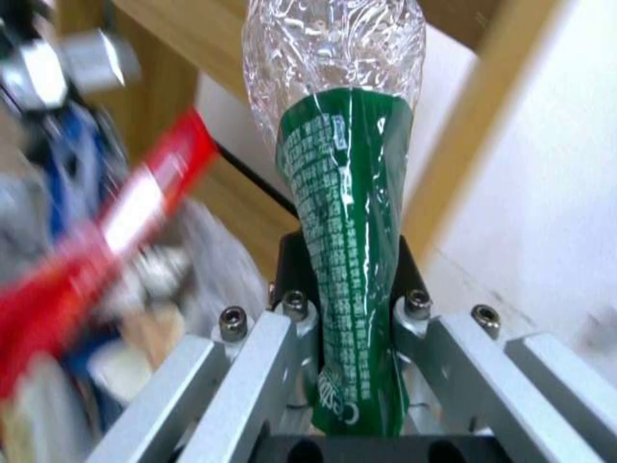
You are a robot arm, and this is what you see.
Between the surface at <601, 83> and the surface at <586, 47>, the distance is 64 millimetres.
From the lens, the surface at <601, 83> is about 636 millimetres away.
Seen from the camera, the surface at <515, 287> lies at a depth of 816 millimetres.
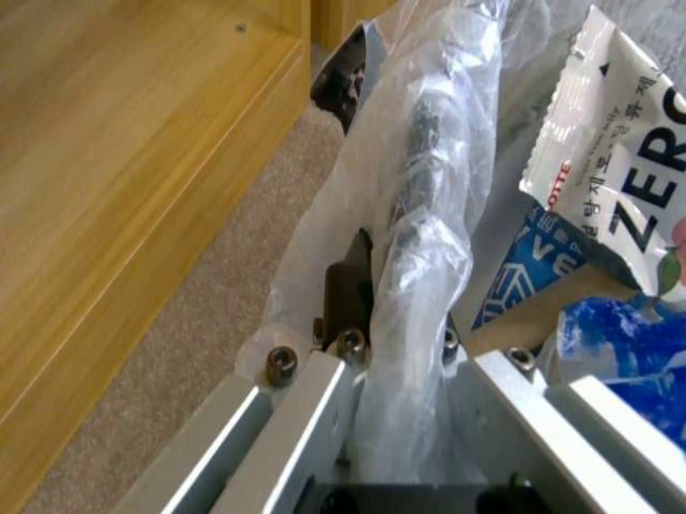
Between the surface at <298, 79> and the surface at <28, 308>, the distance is 334 millimetres.
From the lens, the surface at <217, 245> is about 415 millimetres away.
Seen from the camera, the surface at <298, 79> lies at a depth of 450 millimetres.
